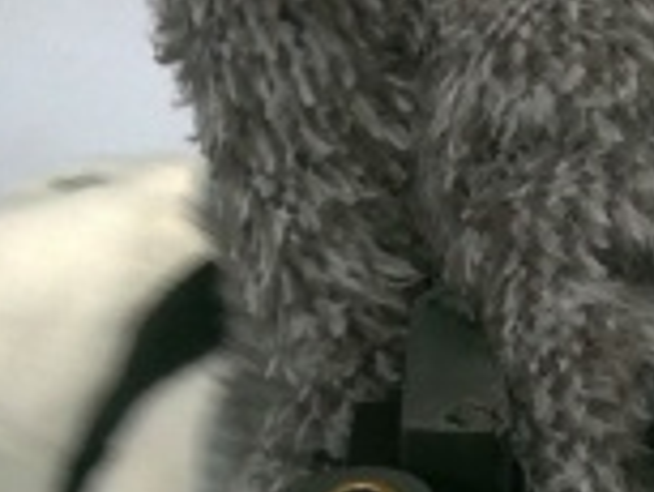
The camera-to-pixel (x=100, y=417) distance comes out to 21.8 cm.
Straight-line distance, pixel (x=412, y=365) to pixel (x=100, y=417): 14.7 cm.
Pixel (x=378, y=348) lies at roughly 10.3 cm from the camera.
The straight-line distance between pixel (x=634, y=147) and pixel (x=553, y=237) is 1.3 cm.
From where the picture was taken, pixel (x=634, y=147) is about 9.0 cm away.
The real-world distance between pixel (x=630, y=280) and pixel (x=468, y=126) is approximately 2.2 cm.
